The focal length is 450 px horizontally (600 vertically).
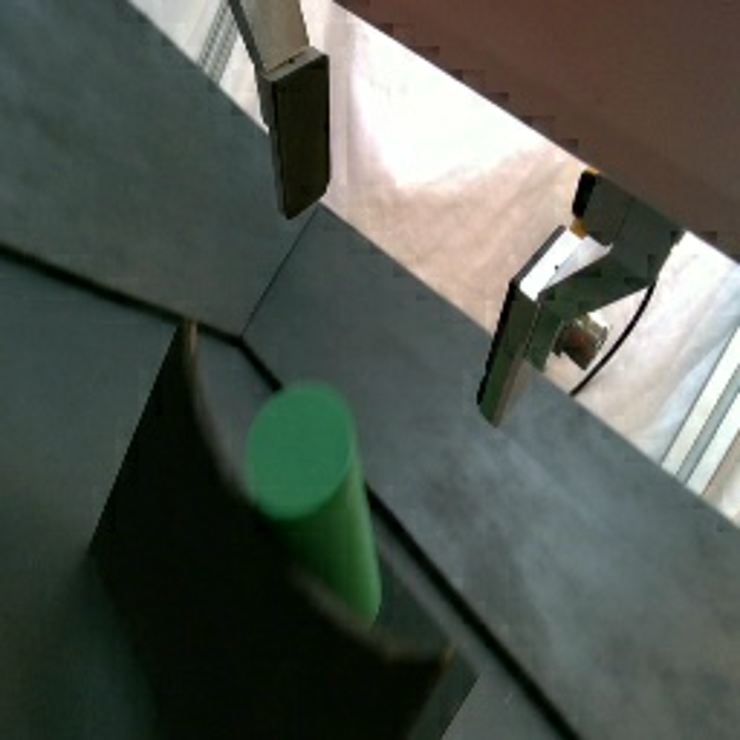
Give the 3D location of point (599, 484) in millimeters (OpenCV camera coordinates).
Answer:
(198, 69, 372)

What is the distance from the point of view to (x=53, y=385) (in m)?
0.23

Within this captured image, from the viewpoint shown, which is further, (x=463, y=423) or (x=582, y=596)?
(x=463, y=423)

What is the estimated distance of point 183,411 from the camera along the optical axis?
0.500 ft

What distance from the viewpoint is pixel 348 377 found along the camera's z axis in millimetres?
432

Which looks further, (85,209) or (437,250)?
(437,250)

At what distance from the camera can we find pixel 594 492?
1.205 feet

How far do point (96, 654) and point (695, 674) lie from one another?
34.8 cm

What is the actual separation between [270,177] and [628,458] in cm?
43.2

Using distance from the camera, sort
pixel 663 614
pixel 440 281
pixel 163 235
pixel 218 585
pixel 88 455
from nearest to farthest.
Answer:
pixel 218 585 < pixel 88 455 < pixel 663 614 < pixel 163 235 < pixel 440 281

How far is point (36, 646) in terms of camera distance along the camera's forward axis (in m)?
0.13

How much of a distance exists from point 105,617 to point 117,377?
0.15 m

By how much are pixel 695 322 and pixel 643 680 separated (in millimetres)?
308

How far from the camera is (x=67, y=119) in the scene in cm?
33.4

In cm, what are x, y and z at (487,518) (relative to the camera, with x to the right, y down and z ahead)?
(9.8, 8.5, 35.2)

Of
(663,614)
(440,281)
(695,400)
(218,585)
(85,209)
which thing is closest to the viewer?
(218,585)

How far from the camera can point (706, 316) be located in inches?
18.24

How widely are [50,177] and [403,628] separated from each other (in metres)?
0.33

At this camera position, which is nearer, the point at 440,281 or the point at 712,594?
the point at 712,594

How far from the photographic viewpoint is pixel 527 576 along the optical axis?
327 millimetres

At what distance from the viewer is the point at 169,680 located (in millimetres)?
141

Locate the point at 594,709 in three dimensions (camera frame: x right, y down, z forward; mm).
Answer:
(146, 158, 281)

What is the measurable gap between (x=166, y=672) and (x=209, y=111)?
1.400 feet
